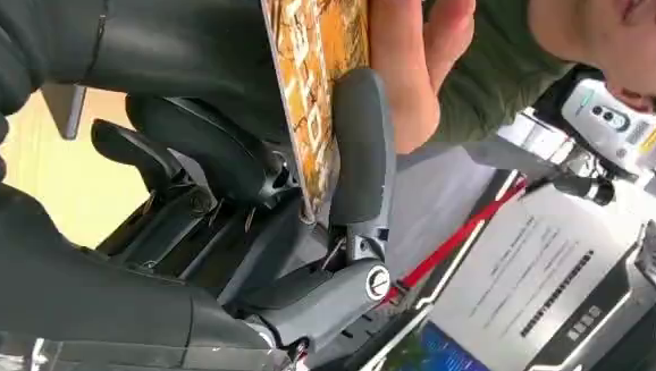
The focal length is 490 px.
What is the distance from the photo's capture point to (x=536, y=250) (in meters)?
6.719

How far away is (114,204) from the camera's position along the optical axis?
65.7 cm

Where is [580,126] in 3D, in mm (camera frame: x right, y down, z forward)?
(923, -216, 1750)

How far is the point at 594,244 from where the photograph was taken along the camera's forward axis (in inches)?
247.30

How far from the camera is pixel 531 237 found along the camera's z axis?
22.064 ft

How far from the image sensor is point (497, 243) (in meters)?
7.020

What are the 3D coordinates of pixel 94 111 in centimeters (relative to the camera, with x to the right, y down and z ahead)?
(-26.0, -8.2, 55.3)

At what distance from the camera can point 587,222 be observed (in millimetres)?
6302

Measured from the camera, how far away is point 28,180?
53.9 centimetres

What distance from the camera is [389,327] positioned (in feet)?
4.695

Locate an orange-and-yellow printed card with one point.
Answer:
(319, 42)
